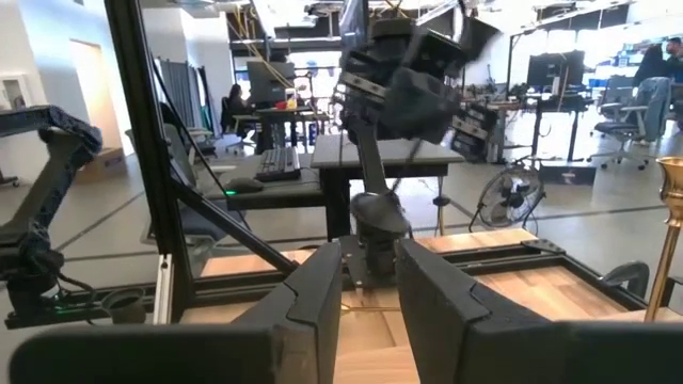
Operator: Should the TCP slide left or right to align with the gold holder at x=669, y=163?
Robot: right
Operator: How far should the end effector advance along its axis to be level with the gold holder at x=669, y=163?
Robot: about 124 millimetres
